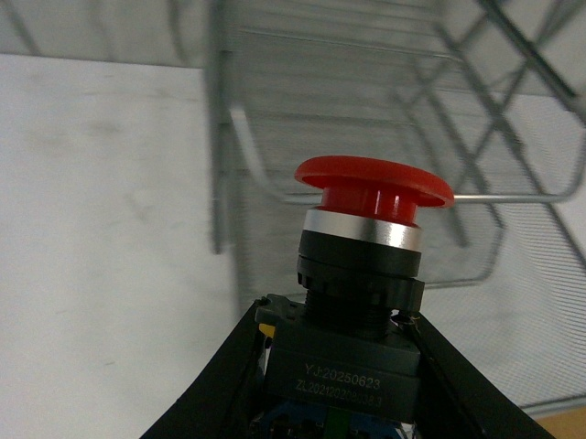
Along the viewing direction, how far away is the spot at pixel (39,108)?
Options: 74cm | 40cm
-> 40cm
Depth of the spot at pixel (134,73) from the viewer?
Options: 344cm | 90cm | 176cm | 46cm
-> 46cm
In the actual world, the spot at pixel (175,144) is how far from the spot at pixel (54,146)?
Options: 6cm | 12cm | 8cm | 17cm
-> 12cm
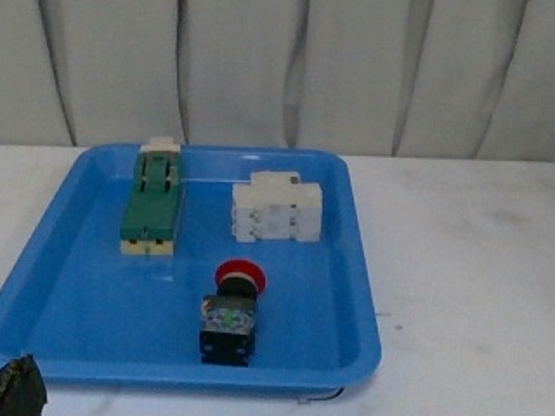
Along the viewing direction, how far away is the spot at pixel (65,380)?
Options: 43cm | 111cm | 69cm
-> 43cm
Depth of the spot at pixel (66,158) from the viewer?
Options: 124cm | 72cm
-> 72cm
In the actual world, the spot at pixel (65,380) is how far from the spot at pixel (281,219)?
Options: 24cm | 11cm
-> 24cm
